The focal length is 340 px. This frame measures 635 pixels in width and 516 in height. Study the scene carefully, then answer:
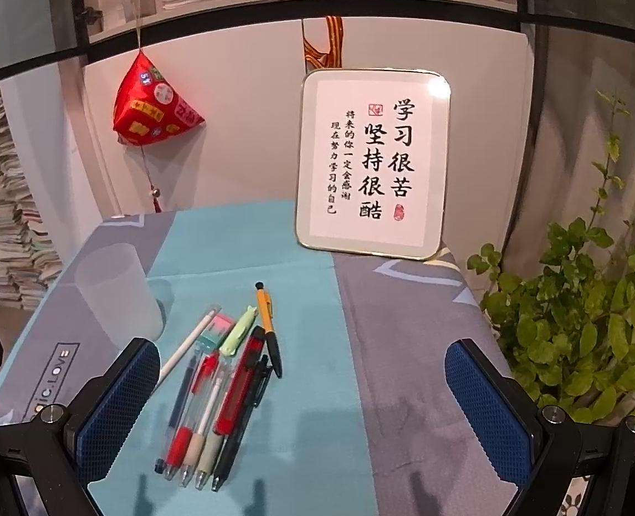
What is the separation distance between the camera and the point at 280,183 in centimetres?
77.6

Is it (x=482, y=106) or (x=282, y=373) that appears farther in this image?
(x=482, y=106)

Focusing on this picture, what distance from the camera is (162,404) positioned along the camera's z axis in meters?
0.275

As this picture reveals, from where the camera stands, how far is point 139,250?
48.0 cm

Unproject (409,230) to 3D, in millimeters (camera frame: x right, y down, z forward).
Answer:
(117, -34, 420)

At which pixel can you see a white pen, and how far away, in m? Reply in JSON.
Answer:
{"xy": [182, 346], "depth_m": 0.328}

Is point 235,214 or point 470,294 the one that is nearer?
point 470,294

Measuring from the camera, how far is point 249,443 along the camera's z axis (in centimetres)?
24.8

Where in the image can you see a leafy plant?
[599,307]

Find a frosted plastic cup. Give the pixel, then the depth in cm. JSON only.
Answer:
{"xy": [114, 299], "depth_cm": 28.6}

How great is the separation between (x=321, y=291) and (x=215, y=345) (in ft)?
0.446

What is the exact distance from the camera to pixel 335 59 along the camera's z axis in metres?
0.604

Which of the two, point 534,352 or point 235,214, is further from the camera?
point 235,214

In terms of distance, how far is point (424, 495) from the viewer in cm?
20.2

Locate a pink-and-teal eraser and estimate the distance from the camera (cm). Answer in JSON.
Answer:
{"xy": [214, 332], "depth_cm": 33.5}

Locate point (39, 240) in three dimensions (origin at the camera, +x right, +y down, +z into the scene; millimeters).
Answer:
(-944, -48, 877)

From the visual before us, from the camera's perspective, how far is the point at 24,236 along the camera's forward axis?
2.855 ft

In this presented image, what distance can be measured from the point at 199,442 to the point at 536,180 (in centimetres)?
95.9

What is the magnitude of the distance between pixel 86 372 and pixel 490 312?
0.681 metres

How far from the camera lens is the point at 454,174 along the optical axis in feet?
2.535

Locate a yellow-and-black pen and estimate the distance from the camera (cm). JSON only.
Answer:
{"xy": [270, 329], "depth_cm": 34.4}

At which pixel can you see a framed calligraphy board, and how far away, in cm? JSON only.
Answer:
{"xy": [375, 165], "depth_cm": 41.4}

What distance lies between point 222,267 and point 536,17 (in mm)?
807
